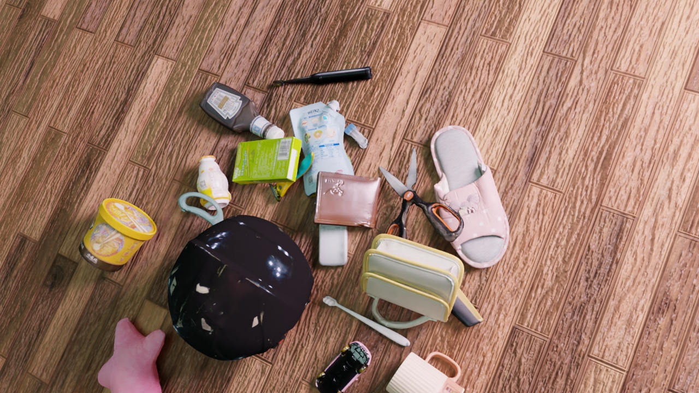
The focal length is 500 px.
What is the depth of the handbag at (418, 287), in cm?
85.9
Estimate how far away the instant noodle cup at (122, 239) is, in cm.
102.9
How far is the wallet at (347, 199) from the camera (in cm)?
94.6
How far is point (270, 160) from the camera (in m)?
0.988
